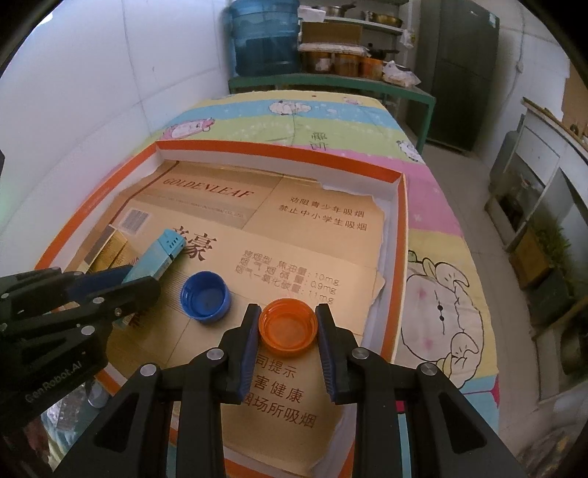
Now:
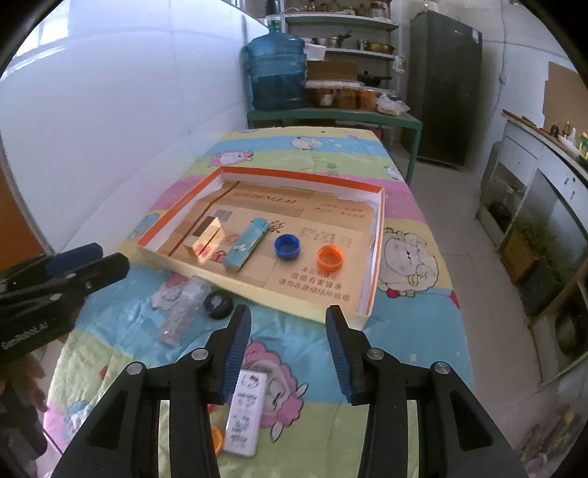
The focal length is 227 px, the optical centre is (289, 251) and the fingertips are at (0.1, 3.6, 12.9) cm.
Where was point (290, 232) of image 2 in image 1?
[216, 266]
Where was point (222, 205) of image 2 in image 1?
[138, 203]
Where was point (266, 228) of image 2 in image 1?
[178, 250]
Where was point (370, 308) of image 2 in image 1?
out of view
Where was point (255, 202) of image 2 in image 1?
[188, 195]
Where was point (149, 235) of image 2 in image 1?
[50, 253]
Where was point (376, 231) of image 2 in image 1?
[389, 263]
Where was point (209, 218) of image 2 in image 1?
[110, 228]
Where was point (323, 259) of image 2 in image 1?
[273, 330]
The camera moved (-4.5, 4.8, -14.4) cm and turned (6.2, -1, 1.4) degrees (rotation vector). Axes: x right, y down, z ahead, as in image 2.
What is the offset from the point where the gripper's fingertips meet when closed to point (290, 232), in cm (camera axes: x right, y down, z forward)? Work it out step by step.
Same point in image 1: (216, 266)
Lens distortion: small
Corrected for the turn = (216, 266) rotated by (-6.2, 1, -1.4) degrees = (220, 293)
Shift in x = 220 − 290 = -70 px
Pixels from centre = 220 − 289 = -69 px
Depth = (focal length × move right − pixels from centre × move ahead) ÷ shift = (227 × (-4.5) − (-69) × (-14.4)) ÷ (-70) = (-1021.5 − 993.6) ÷ (-70) = -2015.1 ÷ (-70) = 28.8 cm
Right of the camera = (x − centre x) × depth ÷ focal length = (290 − 289) × 28.8 ÷ 227 = 0.1 cm
Down from the camera = (y − centre y) × depth ÷ focal length = (232 − 251) × 28.8 ÷ 227 = -2.4 cm
Offset = (right, down, depth) − fingertips = (0.1, -2.4, 28.8) − (0.1, 3.6, 12.9) = (0.0, -6.0, 15.9) cm
Between the fingers? no
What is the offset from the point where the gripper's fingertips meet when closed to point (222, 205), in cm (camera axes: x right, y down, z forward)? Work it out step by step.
Same point in image 1: (138, 203)
Lens distortion: too large to triangulate
Depth by eye ≈ 34.5 cm
Right of the camera ≈ -10.7 cm
Down from the camera ≈ -7.3 cm
Offset = (right, down, depth) − fingertips = (-10.7, -7.3, 34.5) − (0.1, 3.6, 12.9) = (-10.8, -10.9, 21.6) cm
Between the fingers? no
